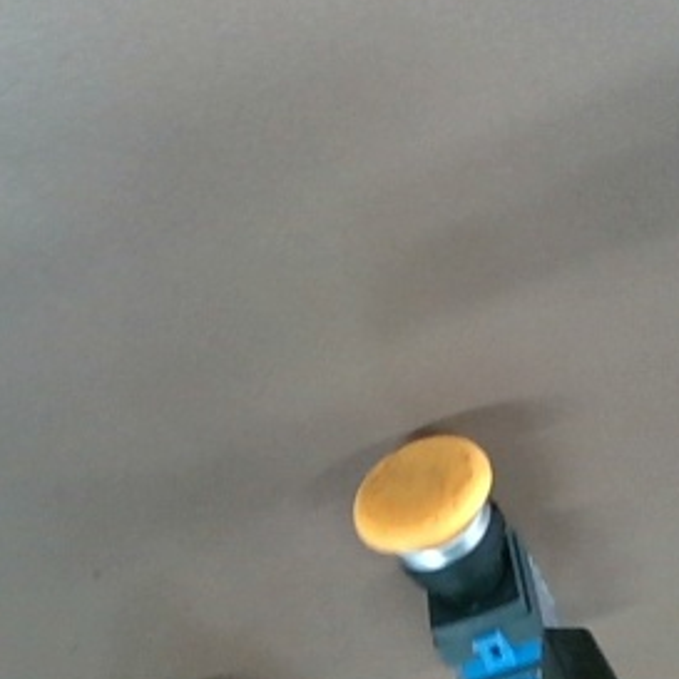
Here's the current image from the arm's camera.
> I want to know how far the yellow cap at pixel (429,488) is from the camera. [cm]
Approximately 25.2 cm.
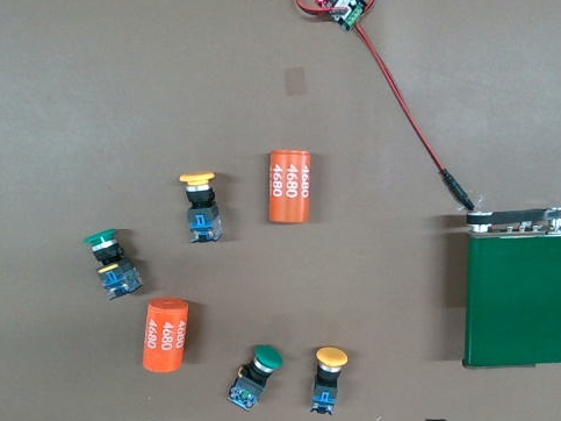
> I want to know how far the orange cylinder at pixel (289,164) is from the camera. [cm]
Approximately 49.0 cm.
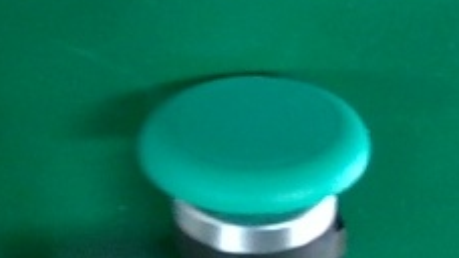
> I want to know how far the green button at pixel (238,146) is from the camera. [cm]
Approximately 13.4 cm.
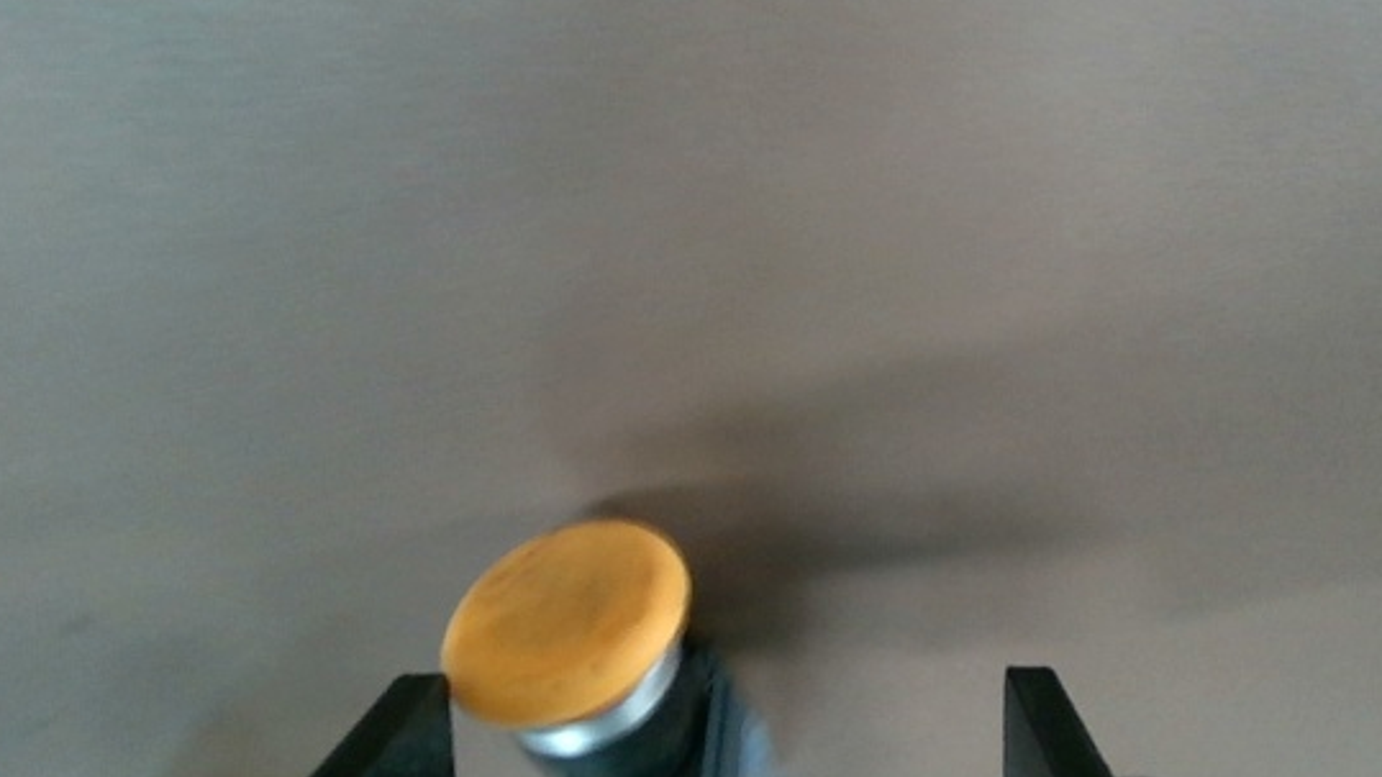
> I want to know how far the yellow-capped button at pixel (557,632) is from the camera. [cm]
Approximately 15.2 cm.
